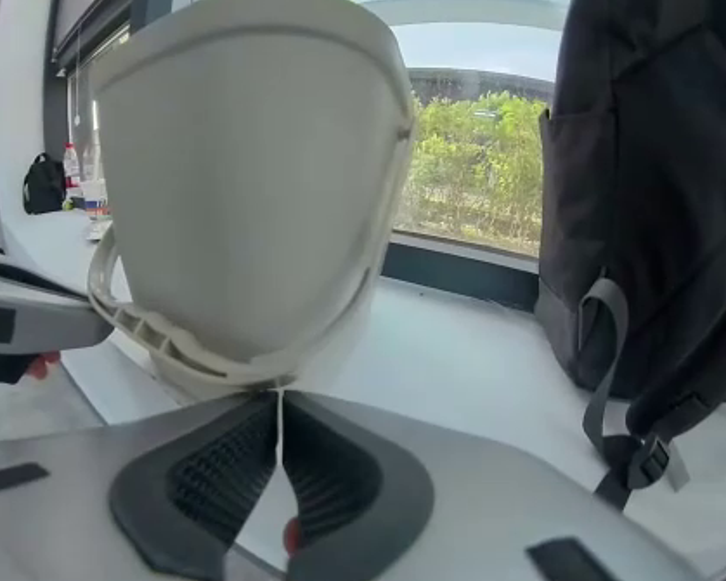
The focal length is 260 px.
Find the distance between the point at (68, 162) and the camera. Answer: 0.523 m
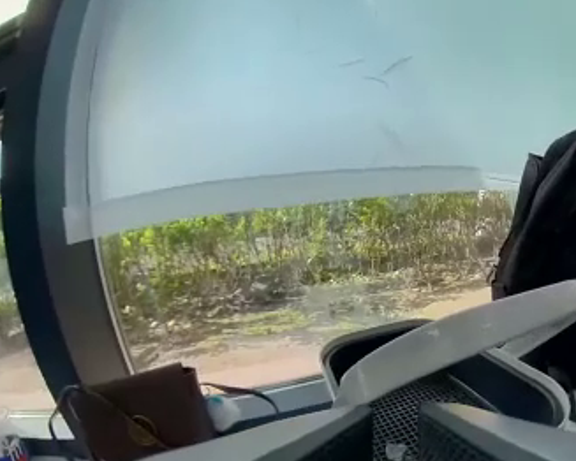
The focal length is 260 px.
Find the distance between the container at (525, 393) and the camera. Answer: 0.139 m
